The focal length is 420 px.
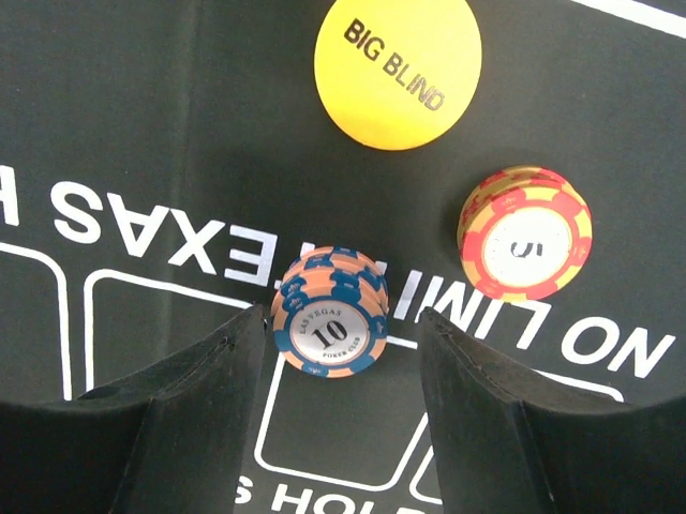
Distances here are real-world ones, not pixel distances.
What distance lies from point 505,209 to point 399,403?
100 millimetres

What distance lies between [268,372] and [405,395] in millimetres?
60

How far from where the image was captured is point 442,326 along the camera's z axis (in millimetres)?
122

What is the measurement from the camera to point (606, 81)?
124mm

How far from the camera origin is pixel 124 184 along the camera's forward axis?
14.1 cm

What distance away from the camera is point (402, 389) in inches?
7.10

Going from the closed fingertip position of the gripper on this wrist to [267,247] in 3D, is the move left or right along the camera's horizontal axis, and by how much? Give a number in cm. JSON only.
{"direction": "left", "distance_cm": 2.6}

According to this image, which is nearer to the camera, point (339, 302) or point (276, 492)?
point (339, 302)

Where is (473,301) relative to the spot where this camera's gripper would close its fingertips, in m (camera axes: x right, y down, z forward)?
(0.051, -0.005, 0.010)

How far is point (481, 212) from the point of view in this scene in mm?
126

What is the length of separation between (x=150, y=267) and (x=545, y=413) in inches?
5.56

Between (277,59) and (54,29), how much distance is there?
0.213 feet

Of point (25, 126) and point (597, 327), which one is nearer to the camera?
point (25, 126)

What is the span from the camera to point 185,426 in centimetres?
7.7

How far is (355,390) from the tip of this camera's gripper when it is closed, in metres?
0.05

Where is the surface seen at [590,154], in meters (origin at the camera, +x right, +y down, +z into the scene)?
(0.079, -0.034, 0.133)

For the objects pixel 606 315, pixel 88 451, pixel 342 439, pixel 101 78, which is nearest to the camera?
pixel 88 451

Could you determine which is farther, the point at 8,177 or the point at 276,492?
the point at 276,492

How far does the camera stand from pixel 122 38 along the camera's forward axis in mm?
121

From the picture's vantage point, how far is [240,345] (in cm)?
11.5

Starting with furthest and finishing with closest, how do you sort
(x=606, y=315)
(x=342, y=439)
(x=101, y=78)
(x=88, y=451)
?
(x=342, y=439) → (x=606, y=315) → (x=101, y=78) → (x=88, y=451)

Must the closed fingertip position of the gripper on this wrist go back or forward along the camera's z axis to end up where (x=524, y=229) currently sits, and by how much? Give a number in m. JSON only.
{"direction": "back", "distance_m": 0.021}

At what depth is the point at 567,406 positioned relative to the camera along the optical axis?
65 mm

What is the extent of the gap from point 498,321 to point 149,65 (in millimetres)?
149

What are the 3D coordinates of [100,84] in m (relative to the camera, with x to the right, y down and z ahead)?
(-0.074, -0.054, 0.127)

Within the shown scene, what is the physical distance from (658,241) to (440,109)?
93mm

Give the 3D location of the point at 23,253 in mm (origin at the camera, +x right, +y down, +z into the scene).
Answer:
(-119, -3, 154)
